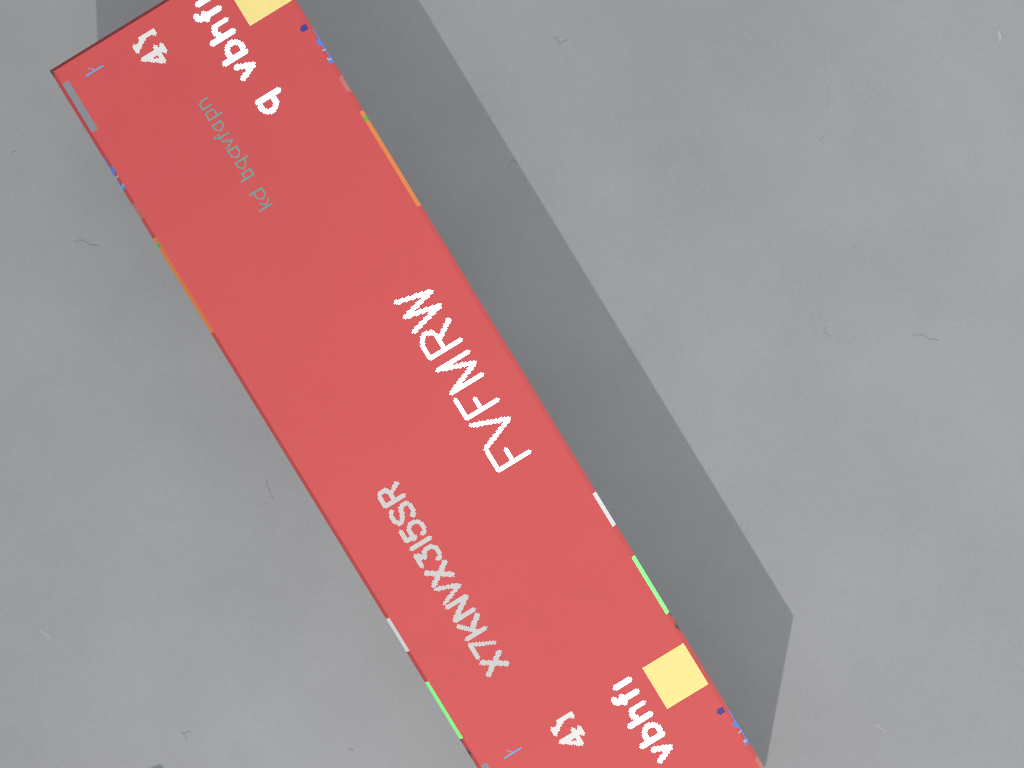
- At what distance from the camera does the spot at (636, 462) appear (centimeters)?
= 33.0
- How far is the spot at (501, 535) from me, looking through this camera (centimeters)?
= 29.4
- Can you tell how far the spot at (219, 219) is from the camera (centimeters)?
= 29.3
